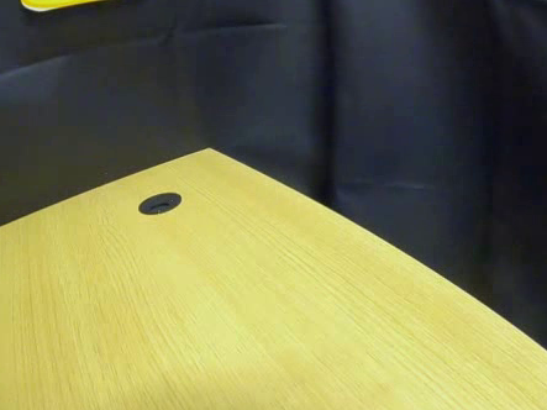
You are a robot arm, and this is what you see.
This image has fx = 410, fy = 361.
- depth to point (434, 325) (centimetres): 24.6
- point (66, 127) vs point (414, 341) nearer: point (414, 341)
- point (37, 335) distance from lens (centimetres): 26.2
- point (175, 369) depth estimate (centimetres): 22.8
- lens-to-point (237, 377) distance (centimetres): 22.1
